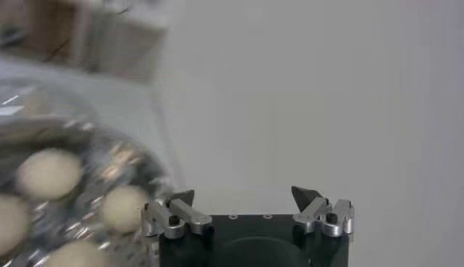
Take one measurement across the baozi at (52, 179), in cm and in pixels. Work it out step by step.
Real span ≈ 7.5 cm
Edge pixels: (39, 152), (61, 196)
Span in the image = sqrt((61 - 39)^2 + (196 - 152)^2) = 49 px
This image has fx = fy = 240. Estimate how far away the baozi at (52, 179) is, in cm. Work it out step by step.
Distance from the camera = focal length * real span / span in the image = 240 * 7.5 / 49 = 36.7 cm
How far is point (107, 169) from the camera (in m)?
0.440
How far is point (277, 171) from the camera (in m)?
0.438
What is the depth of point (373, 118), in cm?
32.2
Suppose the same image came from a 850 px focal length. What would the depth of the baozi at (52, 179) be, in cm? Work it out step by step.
Distance from the camera = focal length * real span / span in the image = 850 * 7.5 / 49 = 130.1 cm
